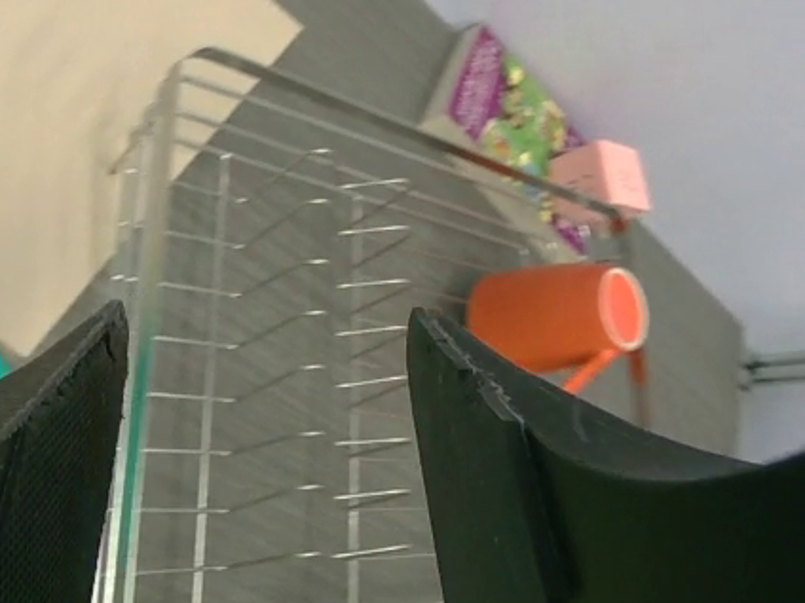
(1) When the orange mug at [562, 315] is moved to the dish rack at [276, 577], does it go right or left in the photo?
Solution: Left.
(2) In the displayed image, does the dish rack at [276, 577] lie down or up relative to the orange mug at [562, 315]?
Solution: Down.
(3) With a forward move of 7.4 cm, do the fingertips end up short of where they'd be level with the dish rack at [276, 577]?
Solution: No.
